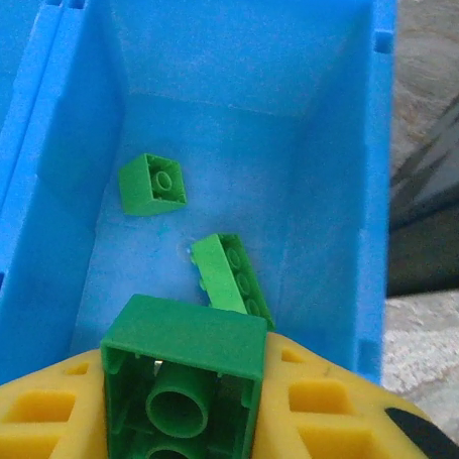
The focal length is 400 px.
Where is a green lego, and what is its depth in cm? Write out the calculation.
Location: (188, 342)
Endpoints: (105, 376), (262, 376)
Size in pixels = 262 - 105 = 157 px
Physical size ≈ 3.0 cm
Distance from the camera = focal length * physical size / size in pixels = 400 * 3.0 / 157 = 7.6 cm
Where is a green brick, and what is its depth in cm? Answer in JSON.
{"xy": [228, 277], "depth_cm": 22.0}
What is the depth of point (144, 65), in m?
0.258
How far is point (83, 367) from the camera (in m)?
0.080
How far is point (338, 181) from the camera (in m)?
0.186
